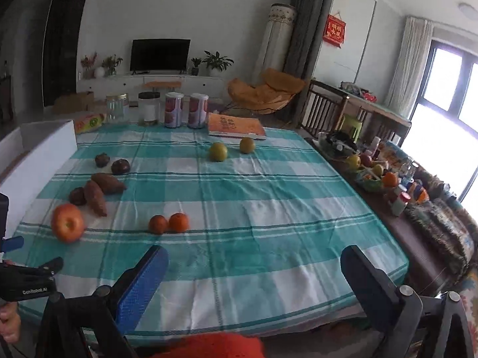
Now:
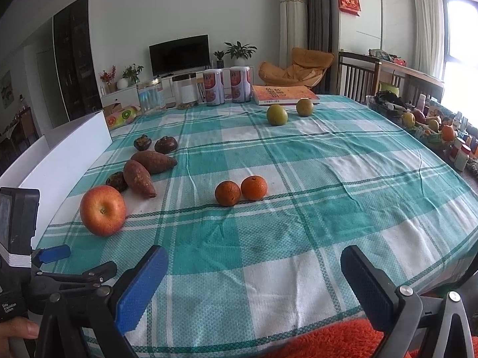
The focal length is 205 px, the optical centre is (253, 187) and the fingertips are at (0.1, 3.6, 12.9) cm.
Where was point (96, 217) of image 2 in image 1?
[62, 228]
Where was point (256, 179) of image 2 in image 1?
[180, 216]
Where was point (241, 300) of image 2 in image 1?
[156, 304]
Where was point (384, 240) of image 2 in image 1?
[272, 279]
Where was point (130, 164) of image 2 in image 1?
[90, 185]
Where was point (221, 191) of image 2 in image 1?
[154, 223]
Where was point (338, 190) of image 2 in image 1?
[246, 232]
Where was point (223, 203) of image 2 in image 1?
[154, 231]
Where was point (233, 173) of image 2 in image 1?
[168, 205]
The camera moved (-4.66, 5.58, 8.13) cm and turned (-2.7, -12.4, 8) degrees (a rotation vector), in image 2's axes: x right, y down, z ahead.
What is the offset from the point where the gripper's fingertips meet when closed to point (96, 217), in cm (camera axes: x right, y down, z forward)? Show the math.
In image 1: (62, 228)
Lens distortion: too large to triangulate
Depth ~ 18.9 cm
Right of the camera ~ -18.6 cm
Down from the camera ~ 3.5 cm
From the fingertips = (right, down, depth) - fingertips = (-18.6, 3.5, 18.9) - (0.1, 3.6, 12.9) = (-18.7, -0.1, 6.0) cm
Would the fingertips close on that exact spot? no
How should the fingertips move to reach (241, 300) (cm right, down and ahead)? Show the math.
In image 1: (156, 304)
Lens distortion: too large to triangulate
Depth ~ 16.6 cm
Right of the camera ~ -1.1 cm
Down from the camera ~ 10.2 cm
From the fingertips = (right, down, depth) - fingertips = (-1.1, 10.2, 16.6) - (0.1, 3.6, 12.9) = (-1.2, 6.6, 3.7) cm
Would the fingertips close on that exact spot? no
